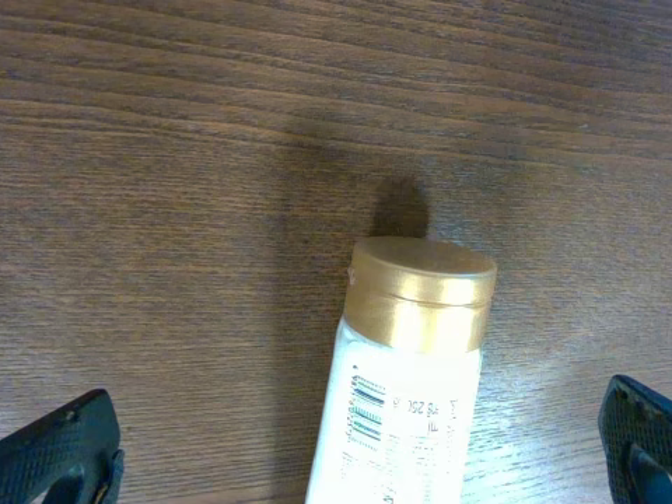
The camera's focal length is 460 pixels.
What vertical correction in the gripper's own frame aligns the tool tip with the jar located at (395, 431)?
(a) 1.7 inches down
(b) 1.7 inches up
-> a
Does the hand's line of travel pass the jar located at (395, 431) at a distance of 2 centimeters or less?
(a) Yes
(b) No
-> b
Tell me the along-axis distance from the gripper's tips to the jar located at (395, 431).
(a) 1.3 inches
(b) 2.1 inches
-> a
